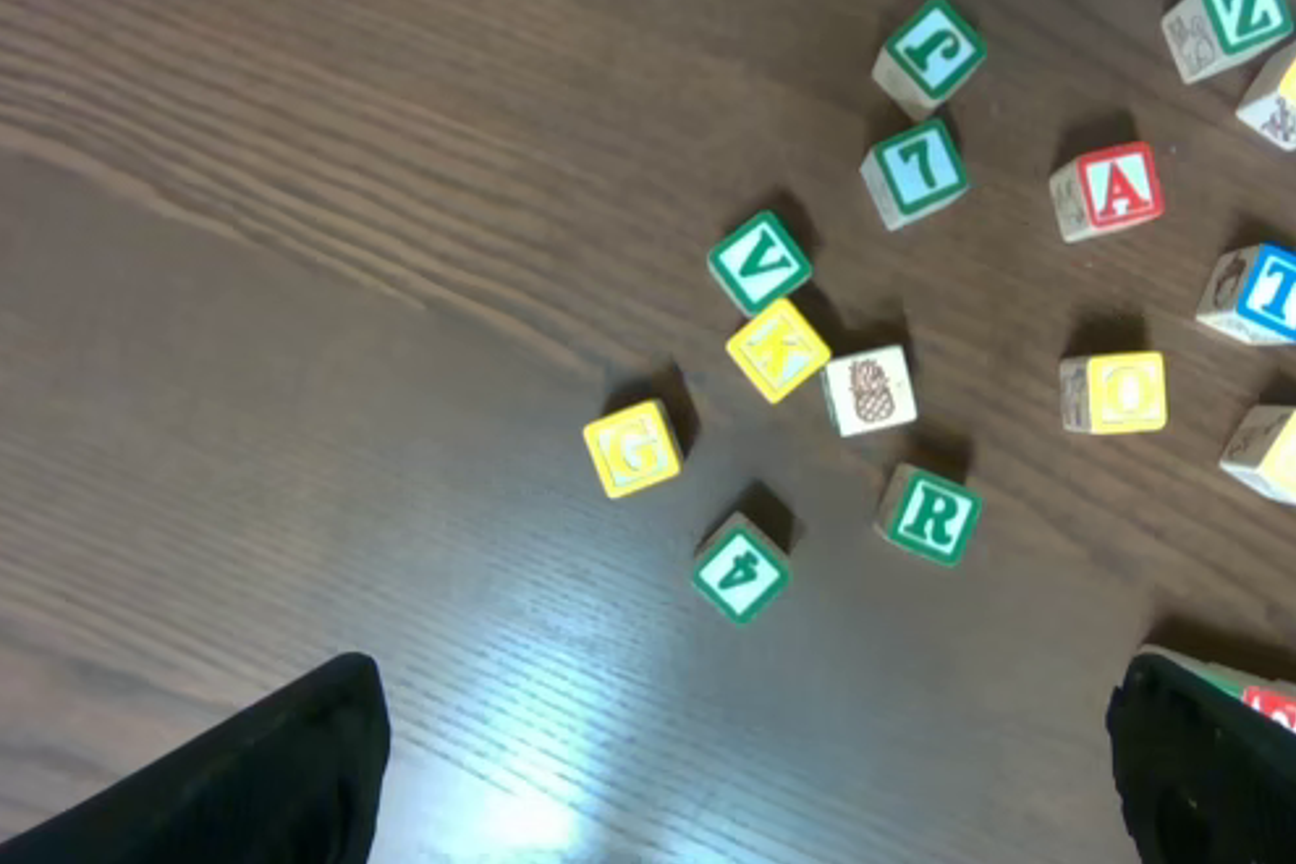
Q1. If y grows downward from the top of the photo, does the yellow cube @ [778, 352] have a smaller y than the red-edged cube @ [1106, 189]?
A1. no

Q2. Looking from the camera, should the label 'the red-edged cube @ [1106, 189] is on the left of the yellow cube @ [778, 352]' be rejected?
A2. yes

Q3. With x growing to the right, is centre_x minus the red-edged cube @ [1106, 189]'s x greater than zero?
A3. no

